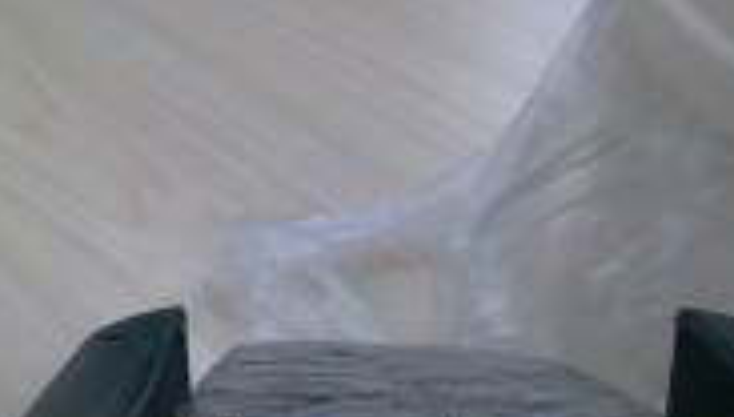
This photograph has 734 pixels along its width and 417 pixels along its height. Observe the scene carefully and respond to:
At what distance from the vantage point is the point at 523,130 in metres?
0.221

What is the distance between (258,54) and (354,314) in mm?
184

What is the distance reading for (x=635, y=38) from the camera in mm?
183

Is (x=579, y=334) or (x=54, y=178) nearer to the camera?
(x=579, y=334)

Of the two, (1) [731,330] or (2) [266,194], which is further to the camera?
(2) [266,194]

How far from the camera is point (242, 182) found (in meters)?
0.341

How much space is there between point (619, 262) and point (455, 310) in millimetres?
45

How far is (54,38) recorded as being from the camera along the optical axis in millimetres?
421

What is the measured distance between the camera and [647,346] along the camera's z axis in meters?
0.175

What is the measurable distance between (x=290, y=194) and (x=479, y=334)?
150 mm

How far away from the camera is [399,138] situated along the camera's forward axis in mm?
362

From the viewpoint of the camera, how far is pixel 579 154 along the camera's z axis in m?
0.197

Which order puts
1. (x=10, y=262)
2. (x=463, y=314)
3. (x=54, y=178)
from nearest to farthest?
1. (x=463, y=314)
2. (x=10, y=262)
3. (x=54, y=178)

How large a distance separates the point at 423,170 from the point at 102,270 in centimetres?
12.7

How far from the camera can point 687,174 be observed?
0.173m

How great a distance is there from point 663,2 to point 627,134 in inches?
1.07

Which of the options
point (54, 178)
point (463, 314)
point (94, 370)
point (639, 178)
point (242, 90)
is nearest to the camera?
point (94, 370)

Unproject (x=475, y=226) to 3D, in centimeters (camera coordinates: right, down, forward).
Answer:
(2.6, 0.5, 21.5)

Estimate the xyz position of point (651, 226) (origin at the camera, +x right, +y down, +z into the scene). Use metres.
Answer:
(0.058, 0.004, 0.178)

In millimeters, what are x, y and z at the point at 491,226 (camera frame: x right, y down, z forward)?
(30, 5, 210)

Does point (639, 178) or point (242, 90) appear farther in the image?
point (242, 90)

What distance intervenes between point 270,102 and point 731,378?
12.17 inches

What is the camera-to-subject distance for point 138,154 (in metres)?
0.354
